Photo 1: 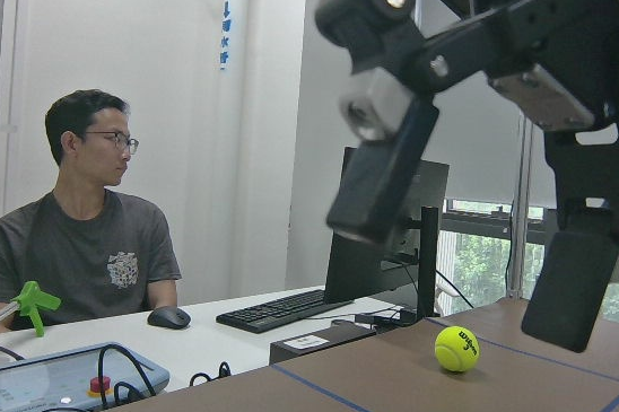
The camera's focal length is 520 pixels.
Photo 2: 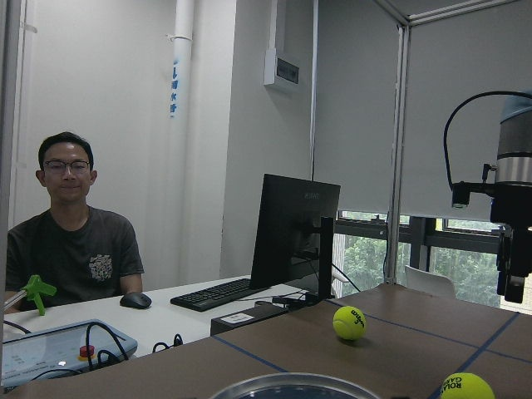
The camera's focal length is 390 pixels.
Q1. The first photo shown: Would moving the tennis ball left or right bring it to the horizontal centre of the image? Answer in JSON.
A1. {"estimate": "left"}

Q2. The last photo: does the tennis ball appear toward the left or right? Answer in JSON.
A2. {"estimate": "right"}

